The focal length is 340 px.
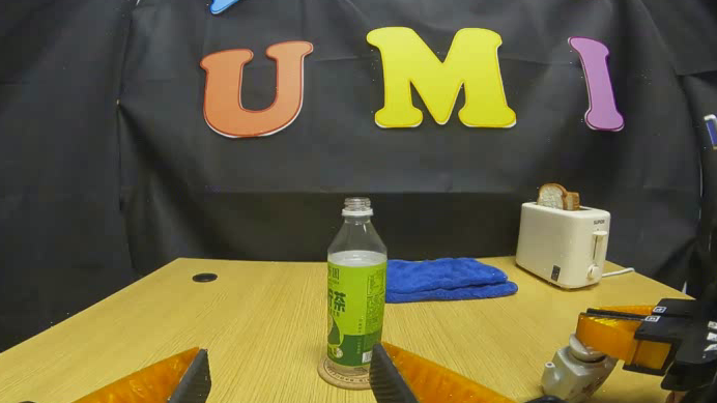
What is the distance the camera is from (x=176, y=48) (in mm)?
725

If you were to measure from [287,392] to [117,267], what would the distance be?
2.319 feet

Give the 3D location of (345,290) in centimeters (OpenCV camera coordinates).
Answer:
(-0.9, 8.9, 28.4)

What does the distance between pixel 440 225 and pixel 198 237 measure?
580mm

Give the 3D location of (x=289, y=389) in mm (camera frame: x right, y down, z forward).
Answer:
(-57, 206, 268)

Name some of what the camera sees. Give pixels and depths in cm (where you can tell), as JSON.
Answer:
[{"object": "teapot", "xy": [573, 370]}, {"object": "coaster", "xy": [346, 378], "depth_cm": 28.6}, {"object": "water bottle", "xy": [355, 289]}]

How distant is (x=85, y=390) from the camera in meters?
0.190

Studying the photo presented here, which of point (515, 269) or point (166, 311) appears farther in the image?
point (515, 269)

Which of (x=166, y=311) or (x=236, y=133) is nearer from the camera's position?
(x=166, y=311)

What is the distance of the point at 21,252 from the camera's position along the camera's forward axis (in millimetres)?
443

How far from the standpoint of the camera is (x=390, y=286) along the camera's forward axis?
539 mm

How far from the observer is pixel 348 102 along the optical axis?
718mm

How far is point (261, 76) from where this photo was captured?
0.724 meters

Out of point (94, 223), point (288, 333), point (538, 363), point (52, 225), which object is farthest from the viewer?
point (94, 223)

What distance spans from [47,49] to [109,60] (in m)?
0.209

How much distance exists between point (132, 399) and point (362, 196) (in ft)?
2.144

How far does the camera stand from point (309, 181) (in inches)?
28.21

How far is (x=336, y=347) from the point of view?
291 millimetres
